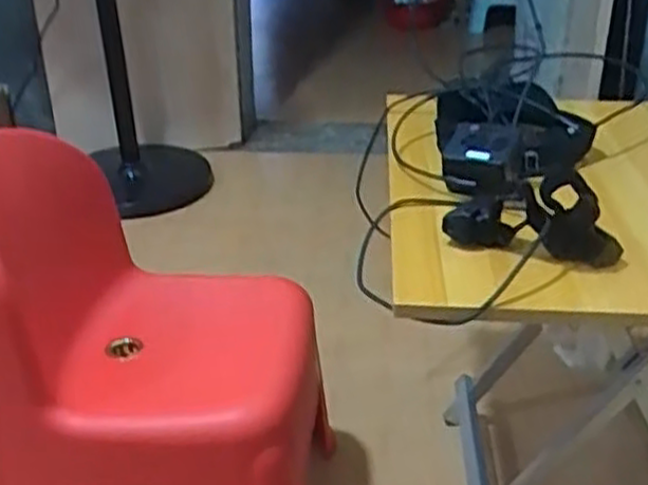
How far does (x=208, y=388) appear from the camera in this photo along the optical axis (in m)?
0.994

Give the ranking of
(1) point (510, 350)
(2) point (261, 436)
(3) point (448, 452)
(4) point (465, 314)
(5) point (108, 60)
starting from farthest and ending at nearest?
(5) point (108, 60)
(3) point (448, 452)
(1) point (510, 350)
(2) point (261, 436)
(4) point (465, 314)

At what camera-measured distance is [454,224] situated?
79.9 cm

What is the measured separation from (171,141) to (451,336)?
56.00 inches

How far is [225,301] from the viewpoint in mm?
1050

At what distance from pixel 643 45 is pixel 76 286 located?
148.0 centimetres

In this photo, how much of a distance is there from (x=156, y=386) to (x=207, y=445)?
170mm

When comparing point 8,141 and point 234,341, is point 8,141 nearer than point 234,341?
Yes

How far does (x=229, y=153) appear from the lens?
2384mm

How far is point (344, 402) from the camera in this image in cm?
156.5

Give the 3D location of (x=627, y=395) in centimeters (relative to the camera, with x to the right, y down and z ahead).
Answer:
(36.1, 18.2, 94.3)

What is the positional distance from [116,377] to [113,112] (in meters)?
1.703

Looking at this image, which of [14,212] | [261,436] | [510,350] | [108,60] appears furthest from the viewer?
[108,60]

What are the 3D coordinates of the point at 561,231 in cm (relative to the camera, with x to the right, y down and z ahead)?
(22.7, -1.0, 76.0)

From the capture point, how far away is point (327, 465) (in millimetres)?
1230

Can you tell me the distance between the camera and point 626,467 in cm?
120.7

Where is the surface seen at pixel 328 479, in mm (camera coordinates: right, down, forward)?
(6, 359, 1208)

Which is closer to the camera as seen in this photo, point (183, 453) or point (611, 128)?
point (183, 453)

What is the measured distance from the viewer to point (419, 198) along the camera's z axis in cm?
89.5

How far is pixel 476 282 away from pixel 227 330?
1.137ft

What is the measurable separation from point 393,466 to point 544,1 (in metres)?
1.498

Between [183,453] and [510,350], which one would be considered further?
[510,350]

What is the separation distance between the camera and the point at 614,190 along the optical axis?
926mm
